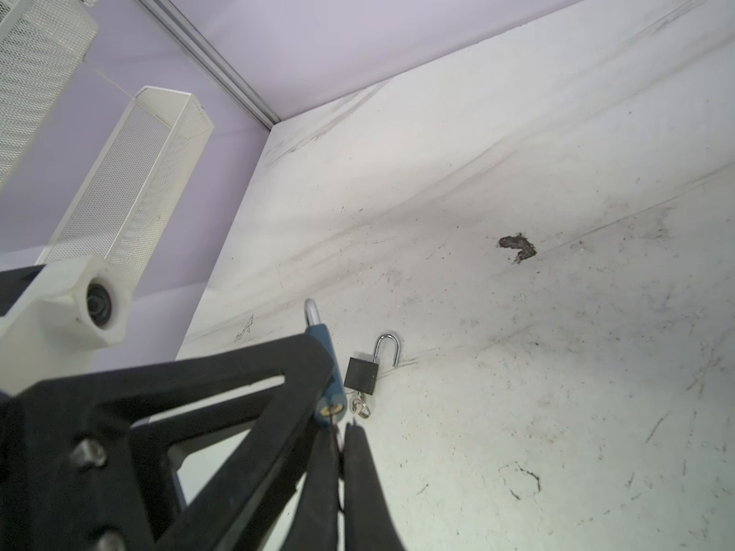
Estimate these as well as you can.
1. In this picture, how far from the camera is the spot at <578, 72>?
about 31.7 centimeters
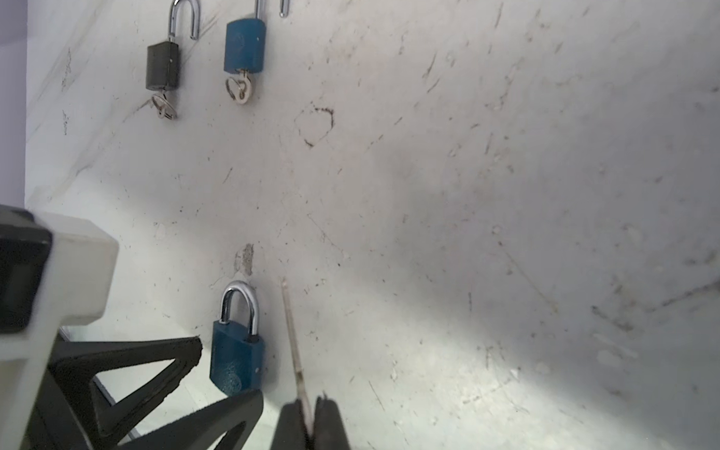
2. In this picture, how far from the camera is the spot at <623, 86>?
about 11.6 centimeters
